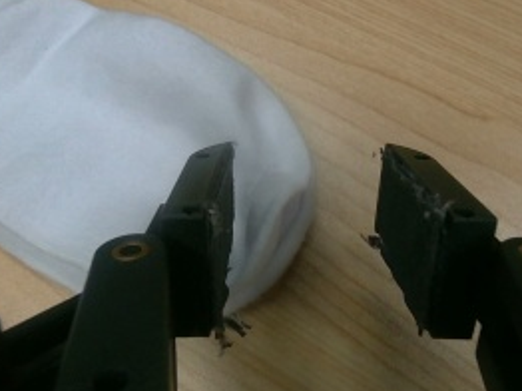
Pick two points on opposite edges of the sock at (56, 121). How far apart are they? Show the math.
Physical size ≈ 8.7 cm
Endpoints: (5, 247), (102, 11)
Apparent size = √((102 − 5)² + (247 − 11)²) = 255 px
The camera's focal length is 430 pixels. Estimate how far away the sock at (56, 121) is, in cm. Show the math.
Depth = focal length × physical size / apparent size = 430 × 8.7 / 255 = 14.7 cm
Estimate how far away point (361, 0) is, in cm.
16.3
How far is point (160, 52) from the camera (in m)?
0.138
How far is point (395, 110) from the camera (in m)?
0.145
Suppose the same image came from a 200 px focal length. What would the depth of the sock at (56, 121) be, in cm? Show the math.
Depth = focal length × physical size / apparent size = 200 × 8.7 / 255 = 6.8 cm
